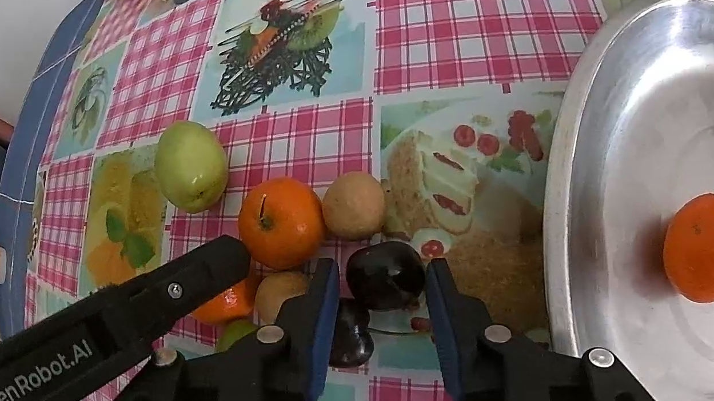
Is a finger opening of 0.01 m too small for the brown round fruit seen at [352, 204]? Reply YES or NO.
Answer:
YES
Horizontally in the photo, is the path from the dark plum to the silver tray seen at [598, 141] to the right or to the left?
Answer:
right
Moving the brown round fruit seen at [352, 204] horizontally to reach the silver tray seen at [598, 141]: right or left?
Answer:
right
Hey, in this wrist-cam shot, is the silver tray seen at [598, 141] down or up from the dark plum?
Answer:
up
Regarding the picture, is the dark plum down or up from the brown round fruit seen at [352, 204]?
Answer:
down
